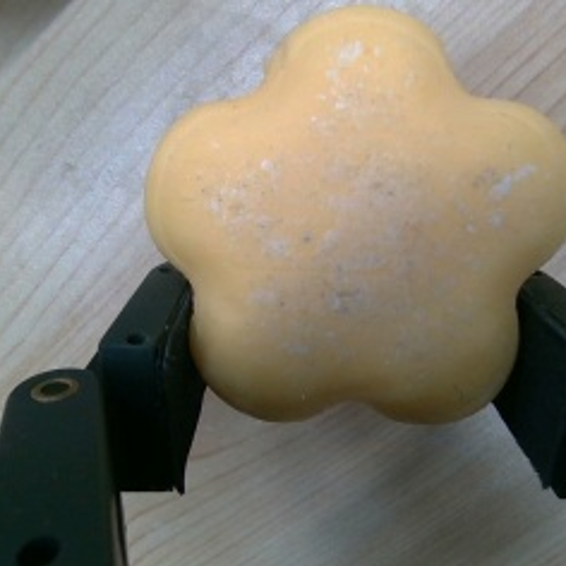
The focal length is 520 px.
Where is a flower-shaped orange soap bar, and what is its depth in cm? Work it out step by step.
Position in the image: (363, 195)
Opposite edges: (192, 113), (513, 356)
Size in the image = √((513 − 192)² + (356 − 113)²) = 403 px
Physical size ≈ 5.8 cm
Distance = focal length × physical size / size in the image = 520 × 5.8 / 403 = 7.5 cm
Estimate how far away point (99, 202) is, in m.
0.124
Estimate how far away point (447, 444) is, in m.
0.128
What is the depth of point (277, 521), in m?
0.137
